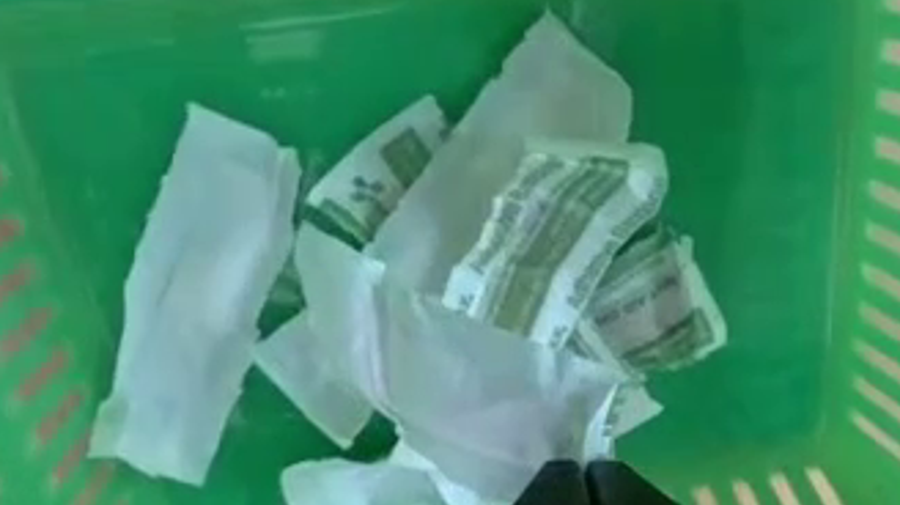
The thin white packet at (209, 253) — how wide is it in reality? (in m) 0.019
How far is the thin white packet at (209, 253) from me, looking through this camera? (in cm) 13.3
